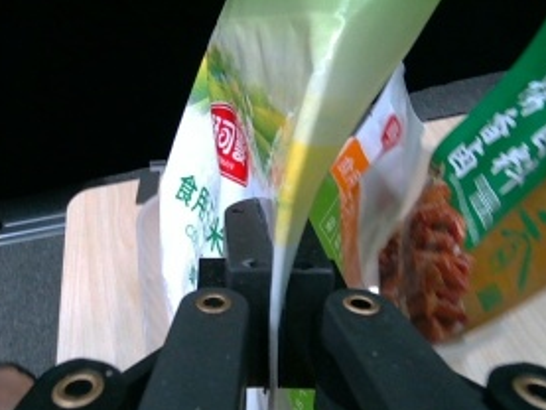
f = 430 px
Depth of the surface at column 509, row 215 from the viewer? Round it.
0.25 m.
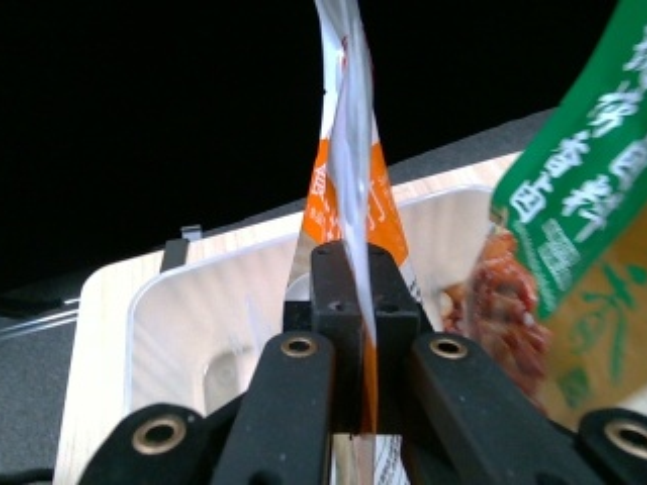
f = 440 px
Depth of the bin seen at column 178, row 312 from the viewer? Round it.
0.27 m.
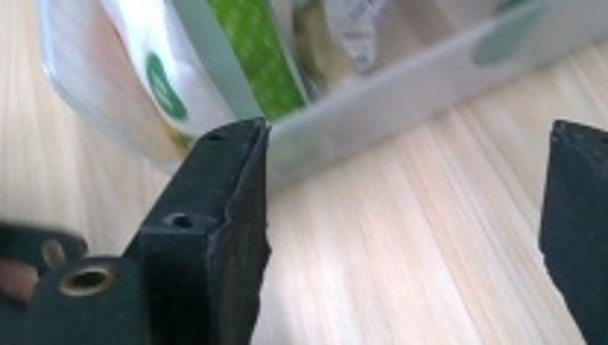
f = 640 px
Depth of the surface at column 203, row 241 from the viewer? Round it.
0.07 m.
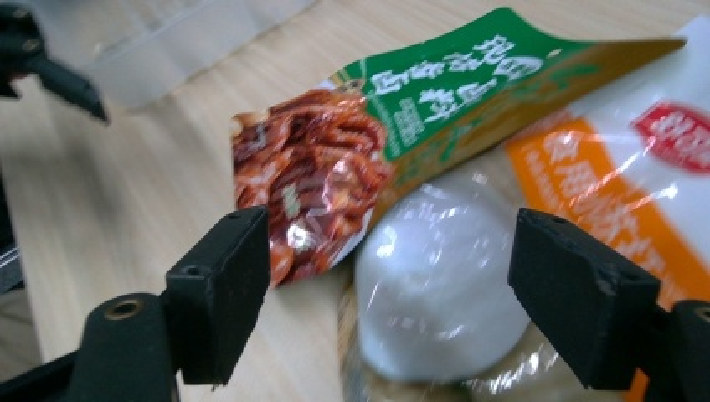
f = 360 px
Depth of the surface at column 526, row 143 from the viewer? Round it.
0.16 m.
